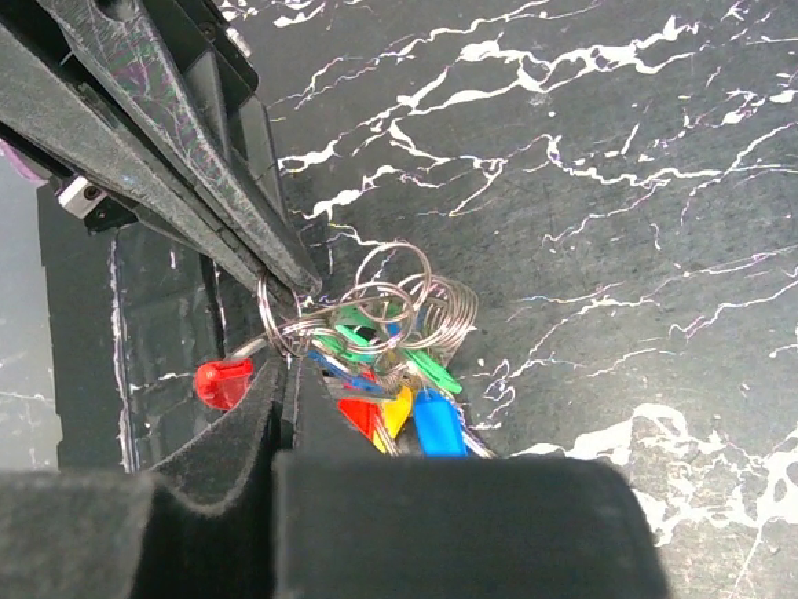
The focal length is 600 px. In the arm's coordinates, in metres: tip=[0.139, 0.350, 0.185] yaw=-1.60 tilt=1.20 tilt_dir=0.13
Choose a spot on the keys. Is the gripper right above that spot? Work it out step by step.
Keys: pixel (439, 423)
Spot straight below the gripper: (416, 425)
Gap right in the picture: about 0.011 m
Gap up in the picture: about 0.000 m
Picture right, in the arm's axes = (cos(yaw), sin(yaw)) = (cos(-1.60), sin(-1.60)) = (-0.029, -1.000)
Picture up, in the arm's axes = (-sin(yaw), cos(yaw)) = (1.000, -0.029)
Move = gap right * picture right + gap up * picture up = 0.011 * (-0.029, -1.000) + 0.000 * (1.000, -0.029) = (0.000, -0.011) m
New position = tip + move = (0.139, 0.350) + (0.000, -0.011) = (0.139, 0.339) m
Length of the move = sqrt(0.000^2 + (-0.011)^2) = 0.011 m
Lined up (within 0.02 m)? 0.011 < 0.02, so yes
